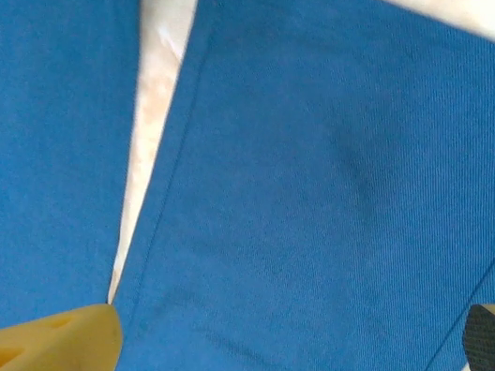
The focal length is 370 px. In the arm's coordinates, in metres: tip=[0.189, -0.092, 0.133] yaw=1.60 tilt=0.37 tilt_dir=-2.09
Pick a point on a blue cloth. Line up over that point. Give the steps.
Blue cloth: at (370, 169)
Going straight down, the gripper lands at: (364, 190)
Error right in the picture ≈ 0.003 m
Error up in the picture ≈ 0.013 m
Picture right, in the arm's axes = (cos(yaw), sin(yaw)) = (cos(1.60), sin(1.60)) = (-0.029, 1.000)
Picture up, in the arm's axes = (-sin(yaw), cos(yaw)) = (-1.000, -0.029)
Move = error right * picture right + error up * picture up = 0.003 * (-0.029, 1.000) + 0.013 * (-1.000, -0.029) = (-0.013, 0.003) m
New position = tip + move = (0.189, -0.092) + (-0.013, 0.003) = (0.176, -0.089) m
Distance to move = sqrt((-0.013)^2 + 0.003^2) = 0.013 m
Lined up before moving (within 0.02 m)? 0.013 < 0.02, so yes
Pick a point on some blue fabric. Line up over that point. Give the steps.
Blue fabric: at (66, 9)
Going straight down, the gripper lands at: (364, 190)
Error right in the picture ≈ -0.194 m
Error up in the picture ≈ 0.107 m
Picture right, in the arm's axes = (cos(yaw), sin(yaw)) = (cos(1.60), sin(1.60)) = (-0.029, 1.000)
Picture up, in the arm's axes = (-sin(yaw), cos(yaw)) = (-1.000, -0.029)
Move = error right * picture right + error up * picture up = -0.194 * (-0.029, 1.000) + 0.107 * (-1.000, -0.029) = (-0.101, -0.197) m
New position = tip + move = (0.189, -0.092) + (-0.101, -0.197) = (0.088, -0.289) m
Distance to move = sqrt((-0.101)^2 + (-0.197)^2) = 0.221 m
Lined up before moving (within 0.02 m)? 0.221 >= 0.02, so no
